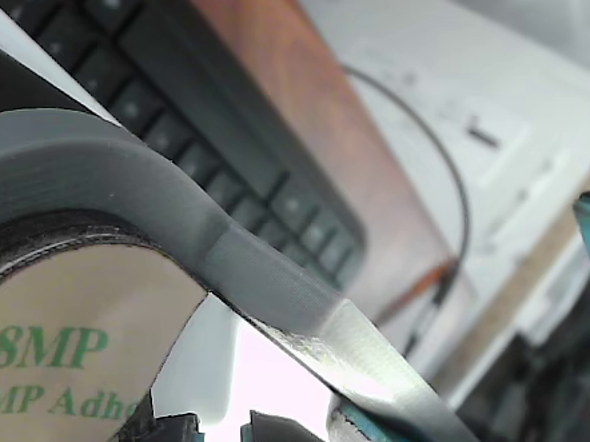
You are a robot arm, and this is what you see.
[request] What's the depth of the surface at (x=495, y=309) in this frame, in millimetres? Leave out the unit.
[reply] 1476
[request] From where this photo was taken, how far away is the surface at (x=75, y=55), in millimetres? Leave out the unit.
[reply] 471
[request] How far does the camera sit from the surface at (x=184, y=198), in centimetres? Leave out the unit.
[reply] 11.6
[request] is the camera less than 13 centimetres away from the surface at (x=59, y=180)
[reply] yes
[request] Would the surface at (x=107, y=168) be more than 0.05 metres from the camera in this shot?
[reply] yes
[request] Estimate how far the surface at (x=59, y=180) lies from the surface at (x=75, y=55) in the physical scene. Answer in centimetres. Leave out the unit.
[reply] 39.0
